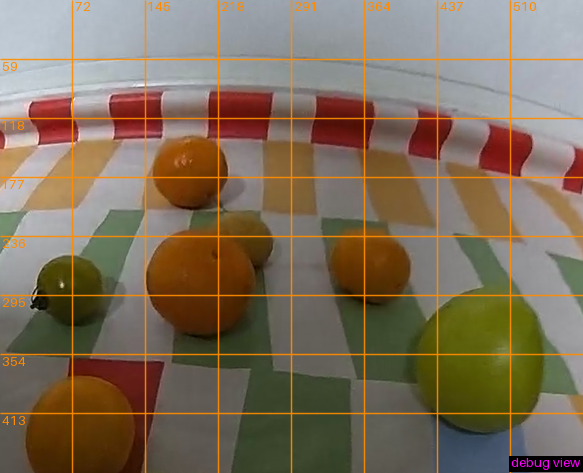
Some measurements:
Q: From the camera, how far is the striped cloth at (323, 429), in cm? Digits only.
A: 15.4
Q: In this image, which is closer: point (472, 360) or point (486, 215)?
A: point (472, 360)
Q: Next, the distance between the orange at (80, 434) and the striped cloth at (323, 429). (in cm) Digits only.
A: 8.0
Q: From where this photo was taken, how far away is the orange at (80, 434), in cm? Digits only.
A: 11.4
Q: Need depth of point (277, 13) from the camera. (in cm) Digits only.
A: 33.7
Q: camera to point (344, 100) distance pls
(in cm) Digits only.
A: 34.9
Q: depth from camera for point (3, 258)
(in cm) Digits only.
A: 22.0
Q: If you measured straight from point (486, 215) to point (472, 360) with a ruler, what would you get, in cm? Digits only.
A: 18.7
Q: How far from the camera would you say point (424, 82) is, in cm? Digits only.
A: 36.6
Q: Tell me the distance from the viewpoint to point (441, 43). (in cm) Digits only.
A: 35.0
